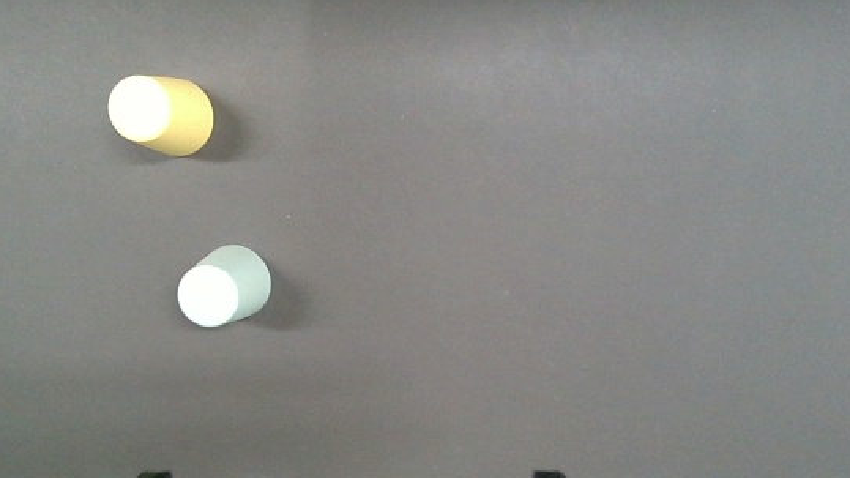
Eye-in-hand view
Prompt: What is the depth value of the yellow cup?
(A) 530mm (B) 261mm (C) 128mm (D) 63mm
Response: (A) 530mm

Prompt: How much does the yellow cup measure along its longest side?
(A) 154mm (B) 101mm
Response: (B) 101mm

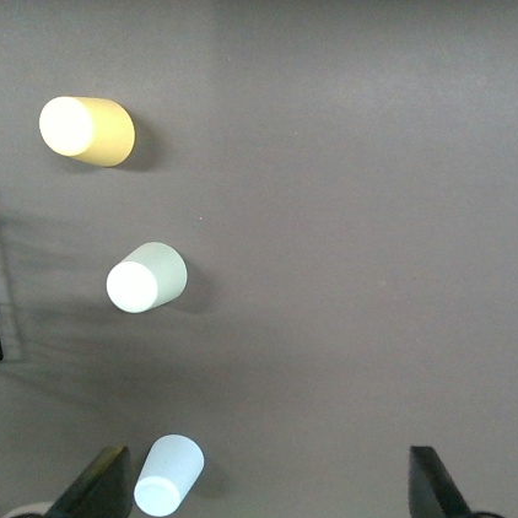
Prompt: What is the depth value of the yellow cup?
(A) 475mm (B) 667mm
Response: (A) 475mm

